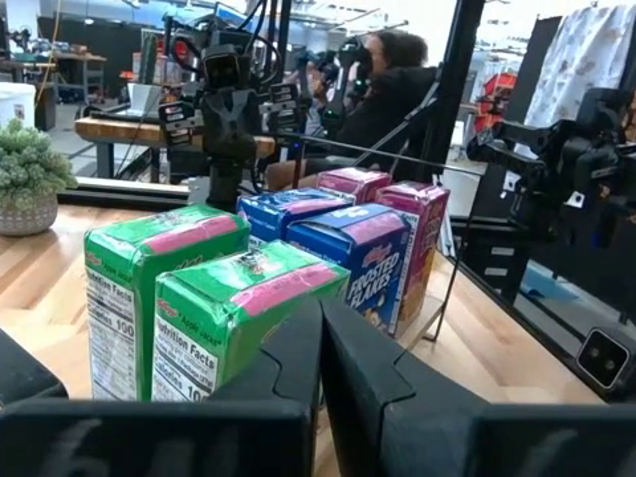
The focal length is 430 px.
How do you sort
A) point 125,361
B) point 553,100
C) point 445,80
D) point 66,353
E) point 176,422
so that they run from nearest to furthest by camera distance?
point 176,422 < point 125,361 < point 66,353 < point 445,80 < point 553,100

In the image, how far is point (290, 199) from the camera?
283 millimetres

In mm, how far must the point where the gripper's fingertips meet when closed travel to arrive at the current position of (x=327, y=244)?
117

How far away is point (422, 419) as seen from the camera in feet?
0.16

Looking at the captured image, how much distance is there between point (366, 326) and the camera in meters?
0.09

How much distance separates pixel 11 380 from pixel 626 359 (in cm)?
47.8

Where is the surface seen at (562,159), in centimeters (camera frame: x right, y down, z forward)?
(42.5, -13.8, 78.4)

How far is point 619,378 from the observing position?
40.9 centimetres

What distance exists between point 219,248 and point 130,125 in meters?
1.74

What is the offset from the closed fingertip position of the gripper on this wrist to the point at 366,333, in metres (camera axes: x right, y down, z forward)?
(0.008, -0.002, -0.027)

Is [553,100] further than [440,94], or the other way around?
[553,100]

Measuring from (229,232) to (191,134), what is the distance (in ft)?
1.32

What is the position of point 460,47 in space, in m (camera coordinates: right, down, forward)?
(0.229, -0.311, 0.717)

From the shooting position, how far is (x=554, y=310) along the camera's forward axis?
261.9 centimetres

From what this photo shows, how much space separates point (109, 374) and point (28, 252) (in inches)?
16.65

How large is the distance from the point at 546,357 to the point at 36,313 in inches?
21.00

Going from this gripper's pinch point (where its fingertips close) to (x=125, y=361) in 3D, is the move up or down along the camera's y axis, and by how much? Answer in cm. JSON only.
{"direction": "down", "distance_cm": 3.6}

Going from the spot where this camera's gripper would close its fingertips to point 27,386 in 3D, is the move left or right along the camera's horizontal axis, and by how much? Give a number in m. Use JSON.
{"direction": "left", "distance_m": 0.058}

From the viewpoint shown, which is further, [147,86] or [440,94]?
[147,86]

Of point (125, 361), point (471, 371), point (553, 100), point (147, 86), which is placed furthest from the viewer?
point (553, 100)

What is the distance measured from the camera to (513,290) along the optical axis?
90.8cm

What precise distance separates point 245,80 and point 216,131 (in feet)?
0.29

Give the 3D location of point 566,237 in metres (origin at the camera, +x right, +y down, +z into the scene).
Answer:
(0.493, -0.001, 0.893)

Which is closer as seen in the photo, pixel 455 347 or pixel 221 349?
pixel 221 349

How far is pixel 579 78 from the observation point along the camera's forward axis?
302.7 centimetres

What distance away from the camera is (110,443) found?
3.4 centimetres

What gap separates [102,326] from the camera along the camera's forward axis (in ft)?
0.63
